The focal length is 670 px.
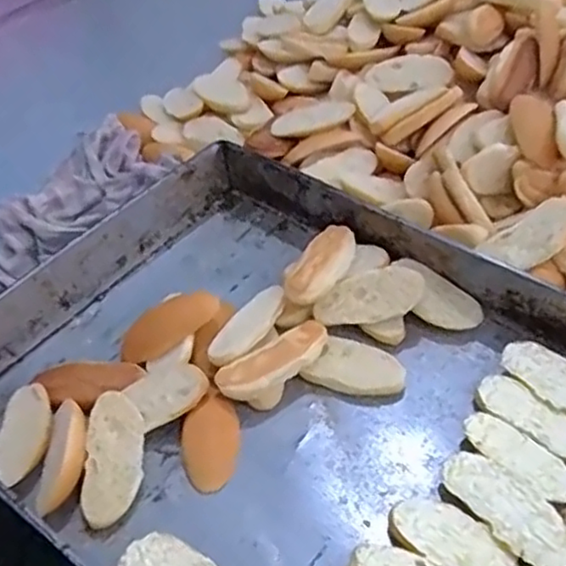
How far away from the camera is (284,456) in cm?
49.5

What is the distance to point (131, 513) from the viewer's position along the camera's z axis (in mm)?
471

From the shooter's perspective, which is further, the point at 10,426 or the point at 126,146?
the point at 126,146

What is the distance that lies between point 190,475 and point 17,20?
0.941 meters

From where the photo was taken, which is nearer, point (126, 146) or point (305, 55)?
point (126, 146)

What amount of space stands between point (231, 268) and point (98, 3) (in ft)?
2.561

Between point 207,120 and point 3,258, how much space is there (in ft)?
0.907

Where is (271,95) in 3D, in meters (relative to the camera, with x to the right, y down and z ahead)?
(-0.013, -0.218, 0.781)

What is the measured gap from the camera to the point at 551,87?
695 mm

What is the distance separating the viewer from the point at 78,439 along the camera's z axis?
48.8cm

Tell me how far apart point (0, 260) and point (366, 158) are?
1.194 feet

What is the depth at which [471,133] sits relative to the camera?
0.651 m

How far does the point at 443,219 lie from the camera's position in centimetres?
61.2

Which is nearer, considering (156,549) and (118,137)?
(156,549)

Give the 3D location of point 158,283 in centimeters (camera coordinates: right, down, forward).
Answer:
(-11.5, 0.1, 62.0)

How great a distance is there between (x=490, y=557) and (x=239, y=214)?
0.402 metres

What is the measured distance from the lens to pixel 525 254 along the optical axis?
0.526 meters

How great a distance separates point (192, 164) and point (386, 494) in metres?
0.356

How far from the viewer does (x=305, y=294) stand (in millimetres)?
540

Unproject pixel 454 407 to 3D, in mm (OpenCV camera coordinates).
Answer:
(131, 96, 508)

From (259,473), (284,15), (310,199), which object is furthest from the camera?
(284,15)

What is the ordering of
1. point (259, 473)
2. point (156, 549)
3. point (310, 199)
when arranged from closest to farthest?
point (156, 549)
point (259, 473)
point (310, 199)

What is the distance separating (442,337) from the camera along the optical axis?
0.554 m
